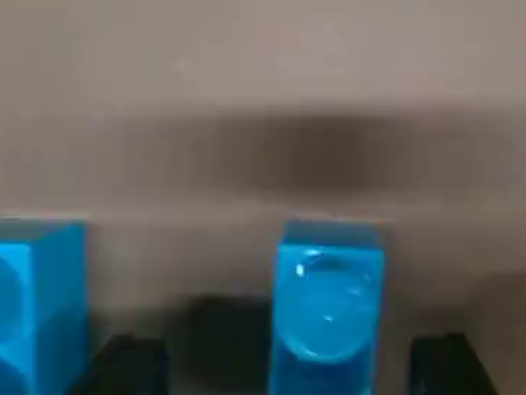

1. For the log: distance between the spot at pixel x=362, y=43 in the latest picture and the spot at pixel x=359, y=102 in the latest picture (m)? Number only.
0.020
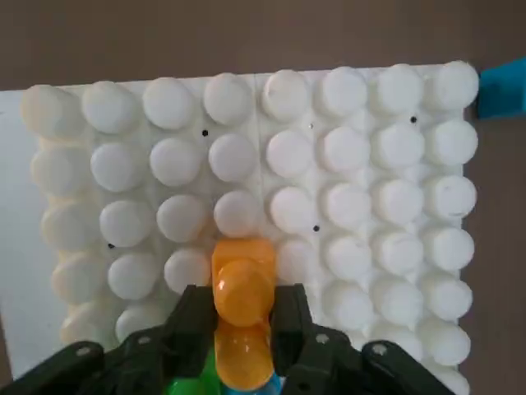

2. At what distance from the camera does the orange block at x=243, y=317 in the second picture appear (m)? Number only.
0.126
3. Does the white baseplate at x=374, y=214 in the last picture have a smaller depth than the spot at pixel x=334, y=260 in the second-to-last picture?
No
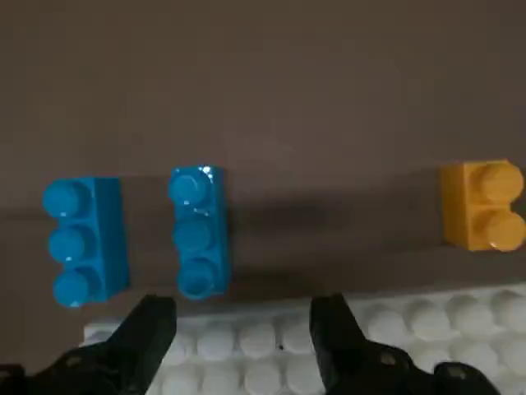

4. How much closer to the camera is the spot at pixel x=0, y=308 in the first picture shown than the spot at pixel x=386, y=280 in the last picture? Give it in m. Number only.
0.096
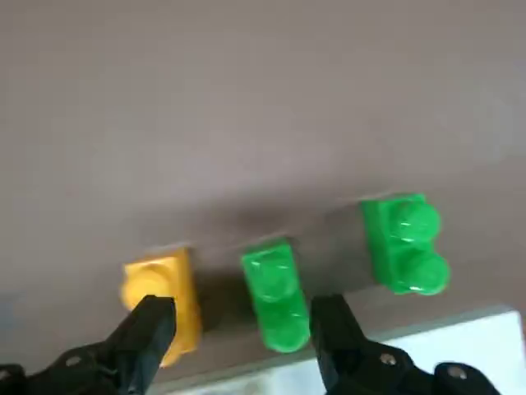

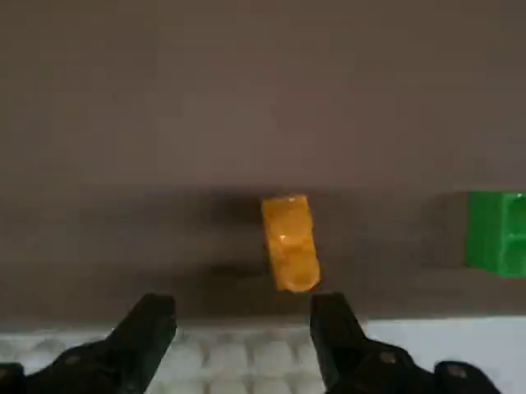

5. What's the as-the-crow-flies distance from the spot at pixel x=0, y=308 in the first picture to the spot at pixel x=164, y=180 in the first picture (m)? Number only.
0.066
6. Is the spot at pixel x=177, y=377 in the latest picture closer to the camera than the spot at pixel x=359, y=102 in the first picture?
No
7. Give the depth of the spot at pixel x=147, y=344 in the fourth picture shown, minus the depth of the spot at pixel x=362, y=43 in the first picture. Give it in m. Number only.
-0.091
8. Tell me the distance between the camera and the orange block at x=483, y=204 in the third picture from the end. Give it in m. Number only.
0.217
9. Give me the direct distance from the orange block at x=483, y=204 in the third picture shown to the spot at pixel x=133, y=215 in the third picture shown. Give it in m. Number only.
0.269
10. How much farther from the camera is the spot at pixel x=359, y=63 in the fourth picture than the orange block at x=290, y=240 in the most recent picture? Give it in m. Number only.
0.035
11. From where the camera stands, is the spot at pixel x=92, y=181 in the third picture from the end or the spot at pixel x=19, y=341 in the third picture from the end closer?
spot at pixel x=92, y=181 in the third picture from the end
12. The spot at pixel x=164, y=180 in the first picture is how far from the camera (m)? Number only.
0.208
